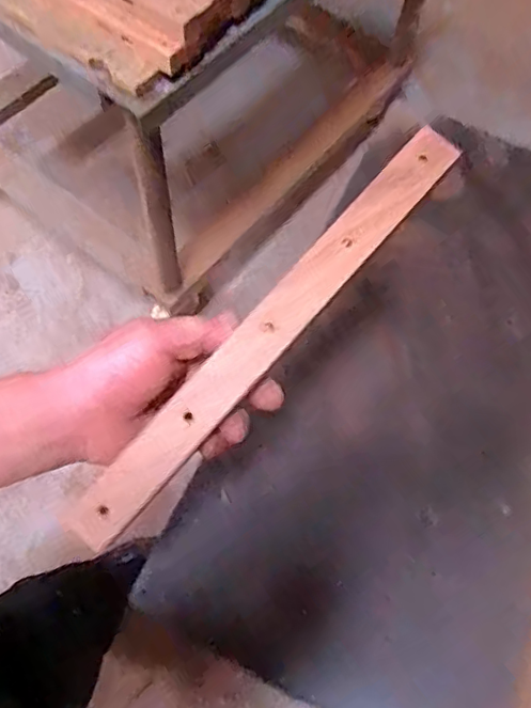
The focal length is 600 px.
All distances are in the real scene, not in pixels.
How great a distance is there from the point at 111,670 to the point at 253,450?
0.850 m

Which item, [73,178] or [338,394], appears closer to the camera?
[338,394]

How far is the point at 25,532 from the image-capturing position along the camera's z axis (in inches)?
50.27

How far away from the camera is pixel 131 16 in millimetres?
804

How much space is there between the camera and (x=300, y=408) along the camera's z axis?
561mm

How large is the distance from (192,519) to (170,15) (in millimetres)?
656

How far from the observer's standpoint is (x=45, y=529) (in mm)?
1286

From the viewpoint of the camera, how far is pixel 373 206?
0.369m

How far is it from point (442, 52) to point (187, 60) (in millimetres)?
1882

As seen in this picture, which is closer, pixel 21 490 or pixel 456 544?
pixel 456 544

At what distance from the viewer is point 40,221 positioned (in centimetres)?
143.8

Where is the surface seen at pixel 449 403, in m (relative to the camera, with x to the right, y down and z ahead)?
(0.177, 0.048, 0.577)

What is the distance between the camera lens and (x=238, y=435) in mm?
371

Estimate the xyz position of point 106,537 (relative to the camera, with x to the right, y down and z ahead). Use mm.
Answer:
(-346, 399, 1303)

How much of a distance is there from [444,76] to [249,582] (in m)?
2.409

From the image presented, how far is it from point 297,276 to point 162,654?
41.17 inches

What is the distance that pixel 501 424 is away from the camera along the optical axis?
56.8 cm

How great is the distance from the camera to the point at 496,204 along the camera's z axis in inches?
26.10

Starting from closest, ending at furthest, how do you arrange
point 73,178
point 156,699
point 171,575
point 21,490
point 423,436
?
point 171,575 → point 423,436 → point 156,699 → point 21,490 → point 73,178

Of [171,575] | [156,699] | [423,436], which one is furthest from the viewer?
[156,699]

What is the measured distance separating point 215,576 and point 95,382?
24.7 cm

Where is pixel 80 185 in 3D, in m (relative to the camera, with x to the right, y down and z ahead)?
(-0.552, -0.504, 1.804)

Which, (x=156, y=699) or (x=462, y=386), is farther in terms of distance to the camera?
(x=156, y=699)
